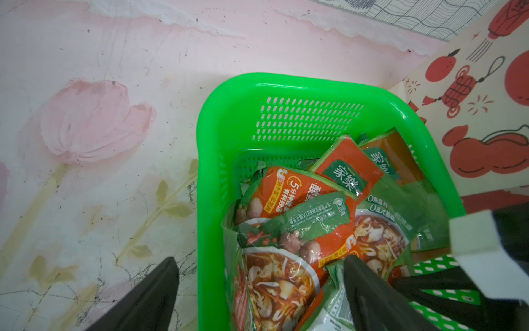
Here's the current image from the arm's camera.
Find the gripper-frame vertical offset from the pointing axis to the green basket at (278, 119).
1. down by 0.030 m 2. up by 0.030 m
2. up by 0.030 m
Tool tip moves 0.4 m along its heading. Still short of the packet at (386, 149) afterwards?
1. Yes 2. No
2. No
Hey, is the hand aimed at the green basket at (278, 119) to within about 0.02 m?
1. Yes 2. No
2. No
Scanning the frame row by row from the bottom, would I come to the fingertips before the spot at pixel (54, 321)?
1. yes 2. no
2. no
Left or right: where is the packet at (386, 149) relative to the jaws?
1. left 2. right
2. right
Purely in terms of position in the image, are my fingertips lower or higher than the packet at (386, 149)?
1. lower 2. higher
1. lower
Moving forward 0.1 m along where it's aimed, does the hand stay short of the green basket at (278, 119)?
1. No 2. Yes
2. Yes
